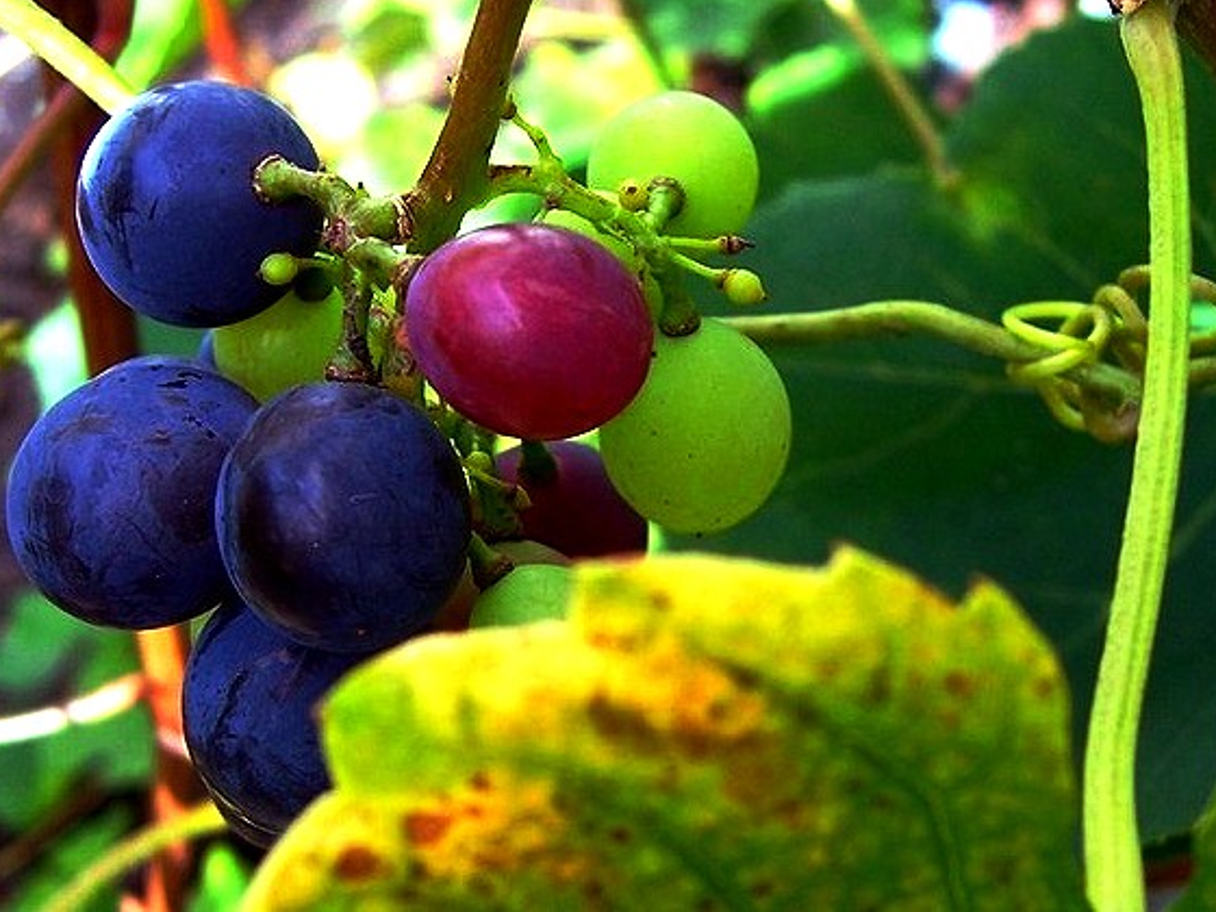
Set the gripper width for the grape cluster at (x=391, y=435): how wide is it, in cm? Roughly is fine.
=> Around 5 cm
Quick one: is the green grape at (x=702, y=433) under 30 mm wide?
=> Yes
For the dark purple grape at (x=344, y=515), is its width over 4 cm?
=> No
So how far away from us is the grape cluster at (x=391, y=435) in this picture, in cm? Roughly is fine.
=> Around 16 cm
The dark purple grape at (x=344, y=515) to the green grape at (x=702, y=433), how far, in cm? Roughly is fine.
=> Around 3 cm
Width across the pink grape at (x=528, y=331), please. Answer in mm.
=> Around 13 mm
